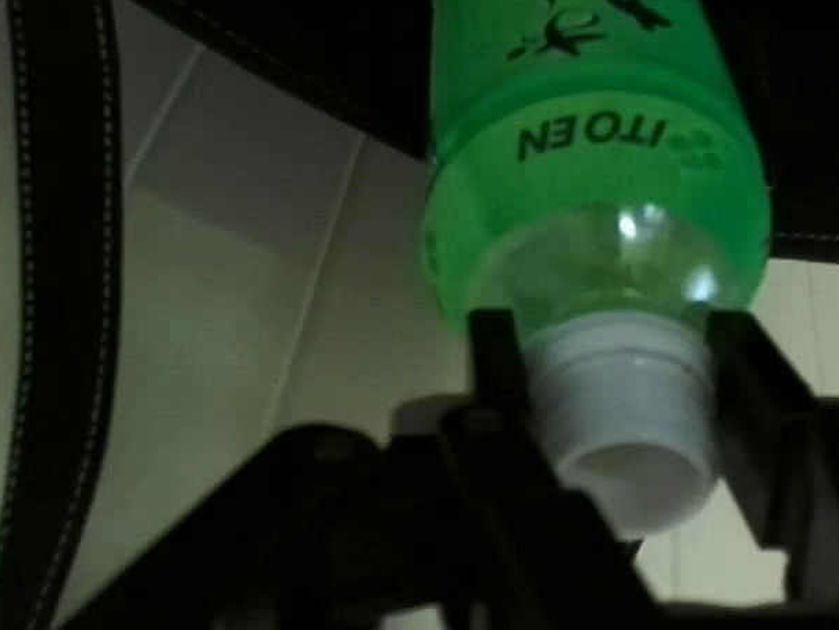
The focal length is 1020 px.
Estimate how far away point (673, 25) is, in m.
0.19
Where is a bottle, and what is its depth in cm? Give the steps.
Location: (596, 227)
Edges: (432, 181), (767, 193)
Size in the image = sqrt((767 - 432)**2 + (193 - 181)**2) = 335 px
True size ~ 5.8 cm
Distance = focal length * true size / size in the image = 1020 * 5.8 / 335 = 17.7 cm
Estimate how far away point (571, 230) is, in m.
0.16
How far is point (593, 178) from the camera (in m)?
0.17
